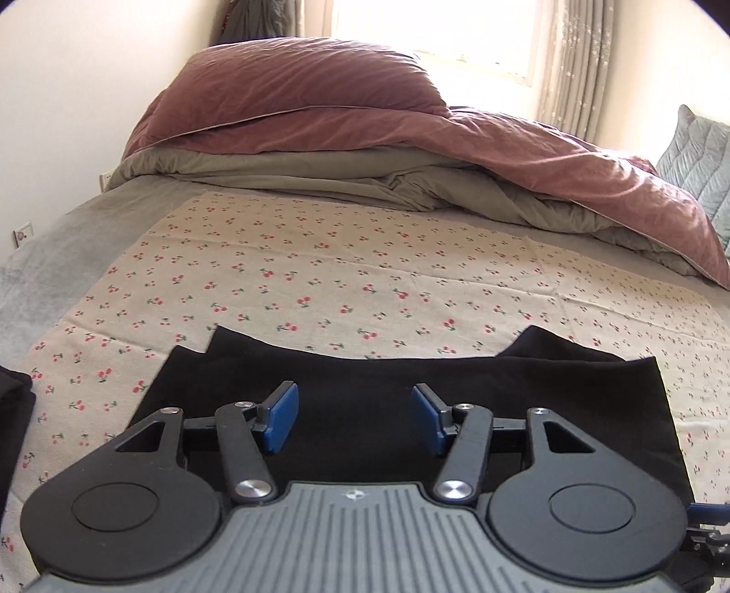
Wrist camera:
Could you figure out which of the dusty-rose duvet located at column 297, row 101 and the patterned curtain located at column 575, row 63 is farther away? The patterned curtain.
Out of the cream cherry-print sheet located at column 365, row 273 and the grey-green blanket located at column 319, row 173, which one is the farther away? The grey-green blanket.
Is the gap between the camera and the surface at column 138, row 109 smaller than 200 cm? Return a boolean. True
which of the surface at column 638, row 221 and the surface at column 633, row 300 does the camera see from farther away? The surface at column 638, row 221.
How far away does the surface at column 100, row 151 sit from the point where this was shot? 100.3 cm.
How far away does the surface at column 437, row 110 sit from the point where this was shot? 54.5 cm.
